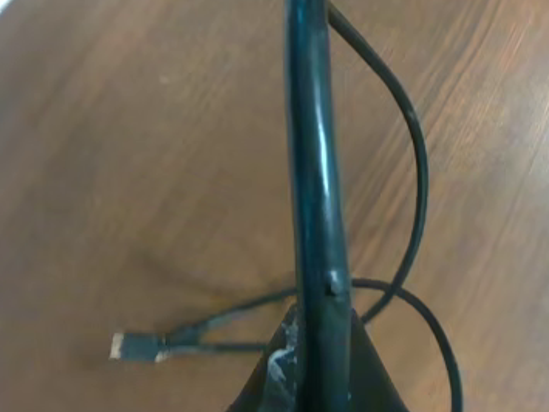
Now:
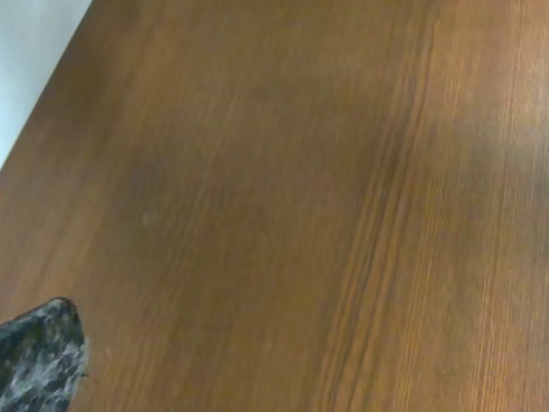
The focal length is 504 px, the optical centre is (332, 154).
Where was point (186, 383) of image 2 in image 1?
[171, 249]
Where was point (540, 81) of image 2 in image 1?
out of view
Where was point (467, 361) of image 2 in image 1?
[452, 305]
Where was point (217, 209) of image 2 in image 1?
[241, 91]
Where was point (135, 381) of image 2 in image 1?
[121, 234]
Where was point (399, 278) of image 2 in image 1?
[408, 209]
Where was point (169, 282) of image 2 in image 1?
[175, 149]
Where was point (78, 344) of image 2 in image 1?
on the gripper
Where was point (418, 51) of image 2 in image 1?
out of view
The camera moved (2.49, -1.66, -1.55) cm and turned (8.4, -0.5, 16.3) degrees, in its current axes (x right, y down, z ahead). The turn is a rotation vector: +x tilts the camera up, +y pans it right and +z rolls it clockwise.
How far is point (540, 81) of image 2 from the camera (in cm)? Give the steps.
Match in image 1: out of view, so can't triangulate
Depth ≈ 41.8 cm
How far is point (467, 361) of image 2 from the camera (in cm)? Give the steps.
Match in image 1: (452, 305)
Lens distortion: small
With the camera's turn undone = (452, 305) rotated by (-8.4, 0.5, -16.3) degrees = (513, 346)
Disparity in x = 513 - 467 = 46 px
Pixels from centre = 513 - 332 = 181 px
Depth = (focal length · move right - pixels from centre · move ahead) / disparity = (504 · 2.49 - 181 · (-1.55)) / 46 = (1254.96 - (-280.55)) / 46 = 1535.51 / 46 = 33.4 cm
